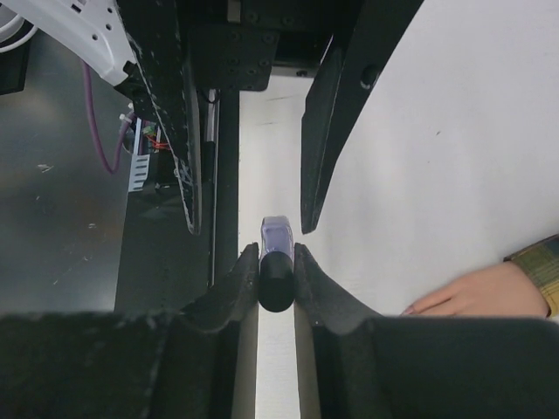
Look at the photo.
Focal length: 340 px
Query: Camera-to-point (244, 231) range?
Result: 0.451 m.
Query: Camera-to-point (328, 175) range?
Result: 0.157 m.
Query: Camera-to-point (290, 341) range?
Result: 0.400 m.
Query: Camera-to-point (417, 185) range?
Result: 0.431 m.
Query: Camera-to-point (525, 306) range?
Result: 0.341 m.
